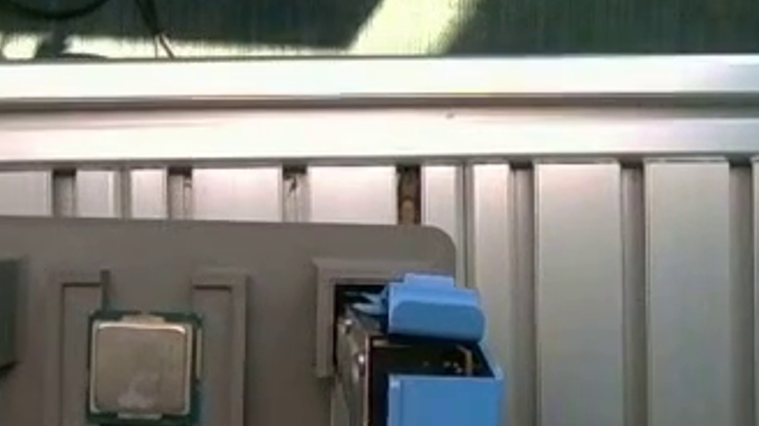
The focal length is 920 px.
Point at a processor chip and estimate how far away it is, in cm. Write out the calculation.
Position in the image: (142, 353)
Endpoints: (143, 313), (143, 424)
Span in the image = 424 - 313 = 111 px
Physical span ≈ 3.6 cm
Depth = focal length × physical span / span in the image = 920 × 3.6 / 111 = 29.8 cm
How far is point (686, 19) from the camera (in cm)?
117.5
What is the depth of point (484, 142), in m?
0.324
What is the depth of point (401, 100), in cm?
32.3
